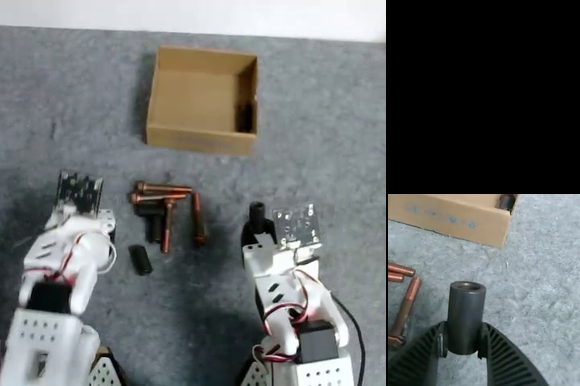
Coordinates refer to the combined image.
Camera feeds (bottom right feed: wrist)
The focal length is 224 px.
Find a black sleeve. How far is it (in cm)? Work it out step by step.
Pixel: (467, 315)
Endpoints: (461, 355), (468, 281)
Apparent span = √((468 − 461)² + (355 − 281)²) = 74 px
Physical span ≈ 3.9 cm
Distance = focal length × physical span ÷ apparent span = 224 × 3.9 ÷ 74 = 11.8 cm
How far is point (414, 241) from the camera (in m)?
0.261
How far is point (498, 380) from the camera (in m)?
0.085
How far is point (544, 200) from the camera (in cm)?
31.5
